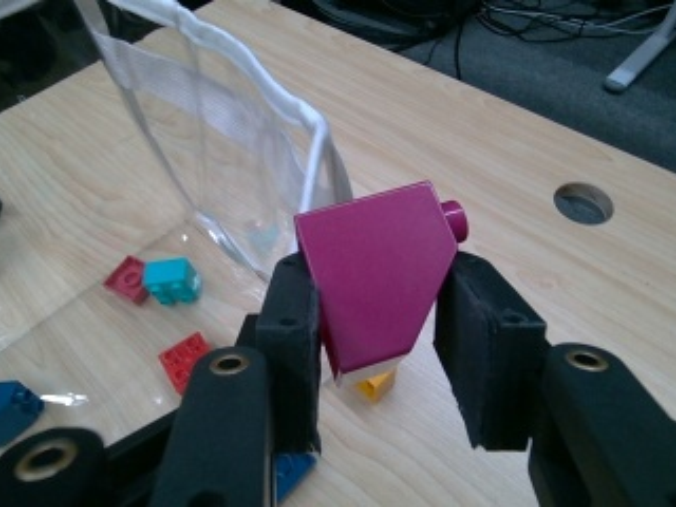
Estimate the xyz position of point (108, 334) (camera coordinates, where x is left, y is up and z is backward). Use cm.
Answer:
(17.2, -6.1, -34.4)

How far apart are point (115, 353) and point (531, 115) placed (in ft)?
1.448

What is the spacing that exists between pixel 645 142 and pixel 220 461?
64.82 inches

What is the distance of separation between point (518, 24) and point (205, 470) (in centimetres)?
206.7

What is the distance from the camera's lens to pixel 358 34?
170.9cm

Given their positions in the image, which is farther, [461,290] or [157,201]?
[157,201]

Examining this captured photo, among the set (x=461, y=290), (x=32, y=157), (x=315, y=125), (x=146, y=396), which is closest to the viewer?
(x=461, y=290)

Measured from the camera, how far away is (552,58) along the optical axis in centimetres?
162.8

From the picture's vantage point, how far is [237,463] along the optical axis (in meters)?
0.050

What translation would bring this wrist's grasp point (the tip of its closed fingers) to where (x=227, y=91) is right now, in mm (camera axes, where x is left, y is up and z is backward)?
(69, 95, -137)

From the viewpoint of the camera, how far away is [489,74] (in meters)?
1.583

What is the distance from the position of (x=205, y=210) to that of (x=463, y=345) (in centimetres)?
35.9

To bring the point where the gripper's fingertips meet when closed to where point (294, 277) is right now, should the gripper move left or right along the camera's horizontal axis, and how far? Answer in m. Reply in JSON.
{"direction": "left", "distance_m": 0.018}

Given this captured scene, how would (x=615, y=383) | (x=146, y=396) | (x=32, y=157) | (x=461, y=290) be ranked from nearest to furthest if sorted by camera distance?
(x=615, y=383), (x=461, y=290), (x=146, y=396), (x=32, y=157)

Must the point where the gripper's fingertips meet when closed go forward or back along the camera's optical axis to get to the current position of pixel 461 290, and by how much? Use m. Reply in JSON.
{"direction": "back", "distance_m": 0.026}

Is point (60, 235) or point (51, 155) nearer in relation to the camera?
point (60, 235)

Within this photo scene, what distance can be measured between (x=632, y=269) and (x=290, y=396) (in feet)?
1.218

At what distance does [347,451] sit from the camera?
0.289 metres

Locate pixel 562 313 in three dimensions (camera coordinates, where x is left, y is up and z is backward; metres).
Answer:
(-0.166, -0.045, -0.338)

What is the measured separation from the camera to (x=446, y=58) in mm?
1652

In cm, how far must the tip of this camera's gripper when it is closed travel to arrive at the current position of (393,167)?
33.5

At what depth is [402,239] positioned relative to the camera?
95 millimetres

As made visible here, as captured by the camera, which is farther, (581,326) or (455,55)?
(455,55)

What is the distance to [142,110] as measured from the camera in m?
0.307

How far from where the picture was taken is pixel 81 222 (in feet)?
1.346

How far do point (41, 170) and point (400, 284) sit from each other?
481 mm

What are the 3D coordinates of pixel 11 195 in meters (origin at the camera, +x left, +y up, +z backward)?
(0.310, 0.055, -0.434)
